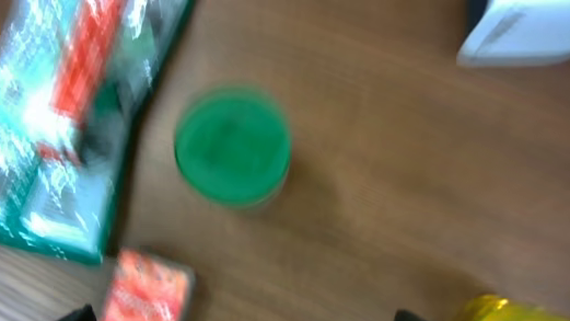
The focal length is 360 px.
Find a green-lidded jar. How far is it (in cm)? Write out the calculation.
Position in the image: (232, 145)
Edges: (174, 146), (291, 146)
Apparent size = 291 - 174 = 117 px
True size ≈ 6.4 cm
Distance = focal length × true size / apparent size = 360 × 6.4 / 117 = 19.7 cm
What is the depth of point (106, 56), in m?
0.239
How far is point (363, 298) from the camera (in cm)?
26.4
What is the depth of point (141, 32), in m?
0.269
